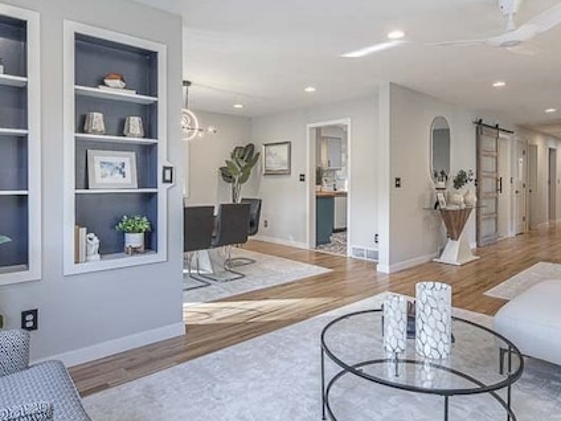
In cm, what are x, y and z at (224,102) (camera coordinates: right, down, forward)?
(-89, -173, 636)

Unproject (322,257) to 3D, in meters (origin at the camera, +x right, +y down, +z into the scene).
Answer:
(0.64, 0.70, 6.07)

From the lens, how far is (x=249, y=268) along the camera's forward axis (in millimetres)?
5349

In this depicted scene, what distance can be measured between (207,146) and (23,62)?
475 centimetres

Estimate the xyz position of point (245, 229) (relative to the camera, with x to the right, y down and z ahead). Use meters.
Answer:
(-0.43, 0.23, 5.02)

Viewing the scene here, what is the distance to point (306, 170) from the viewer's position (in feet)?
22.0

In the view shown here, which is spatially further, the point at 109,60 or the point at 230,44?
the point at 230,44

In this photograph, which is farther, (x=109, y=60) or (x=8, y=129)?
(x=109, y=60)

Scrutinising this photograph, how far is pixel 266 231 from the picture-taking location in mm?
7664

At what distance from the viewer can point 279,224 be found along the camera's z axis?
7.38 metres

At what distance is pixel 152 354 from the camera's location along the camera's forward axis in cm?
279

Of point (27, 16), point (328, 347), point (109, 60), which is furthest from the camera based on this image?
point (109, 60)

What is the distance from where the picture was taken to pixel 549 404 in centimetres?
204

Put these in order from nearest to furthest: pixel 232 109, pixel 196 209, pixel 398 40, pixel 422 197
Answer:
pixel 398 40 < pixel 196 209 < pixel 422 197 < pixel 232 109

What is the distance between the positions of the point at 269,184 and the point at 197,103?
1.95 metres

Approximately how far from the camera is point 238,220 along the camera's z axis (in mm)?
4912

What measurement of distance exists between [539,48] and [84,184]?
396 centimetres

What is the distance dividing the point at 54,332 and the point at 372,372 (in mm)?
1951

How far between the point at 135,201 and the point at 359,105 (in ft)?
13.0

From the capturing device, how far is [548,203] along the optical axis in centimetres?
1027

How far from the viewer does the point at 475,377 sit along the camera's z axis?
5.96ft

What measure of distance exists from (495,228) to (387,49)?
5.16 metres

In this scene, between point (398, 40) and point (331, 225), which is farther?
point (331, 225)
